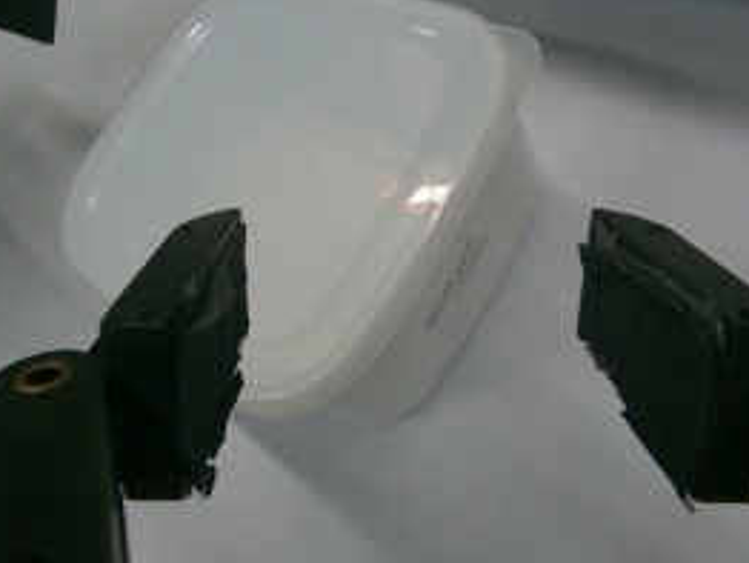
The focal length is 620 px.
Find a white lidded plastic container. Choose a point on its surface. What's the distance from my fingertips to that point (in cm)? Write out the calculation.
Where the fingertips would meet: at (411, 255), depth ≈ 11.2 cm
White lidded plastic container: at (301, 147), depth ≈ 16.3 cm
Ahead = object depth - fingertip depth = 16.3 - 11.2 = 5.1 cm
Right of the fingertips ≈ -2.5 cm
Down from the fingertips ≈ -2.5 cm
Distance = √(ahead² + right² + down²) = √(5.1² + (-2.5)² + (-2.5)²) = 6.2 cm
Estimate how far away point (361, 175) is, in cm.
15.0
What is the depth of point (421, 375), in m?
0.187
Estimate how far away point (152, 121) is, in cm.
19.5
